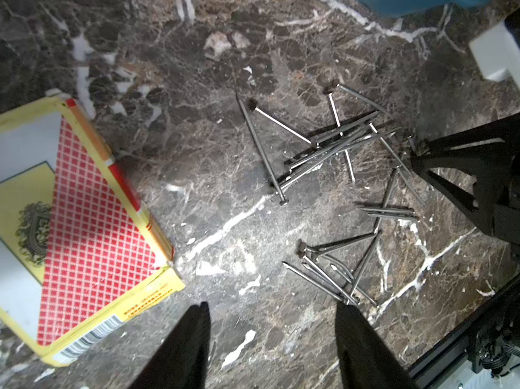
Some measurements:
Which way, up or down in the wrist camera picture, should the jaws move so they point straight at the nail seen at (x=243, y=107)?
Up.
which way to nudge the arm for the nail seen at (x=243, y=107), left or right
Left.
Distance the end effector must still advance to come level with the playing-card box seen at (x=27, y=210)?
About 2.8 centimeters.
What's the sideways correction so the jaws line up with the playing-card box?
Left 10.3 centimeters.
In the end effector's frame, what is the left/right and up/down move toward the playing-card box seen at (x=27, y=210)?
Left 10.3 centimeters, up 2.4 centimeters.
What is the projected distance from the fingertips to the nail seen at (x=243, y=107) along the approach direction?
About 9.9 centimeters.
